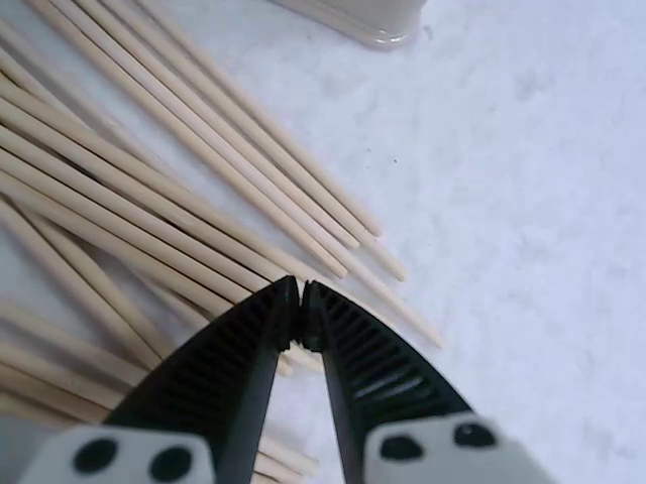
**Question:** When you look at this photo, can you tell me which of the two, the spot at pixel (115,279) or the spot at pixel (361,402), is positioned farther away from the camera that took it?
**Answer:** the spot at pixel (115,279)

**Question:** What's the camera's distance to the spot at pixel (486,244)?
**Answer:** approx. 19.6 centimetres

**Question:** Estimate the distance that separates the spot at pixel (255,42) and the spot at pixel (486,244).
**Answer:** approx. 13.0 centimetres

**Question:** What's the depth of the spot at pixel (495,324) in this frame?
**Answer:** approx. 18.8 centimetres

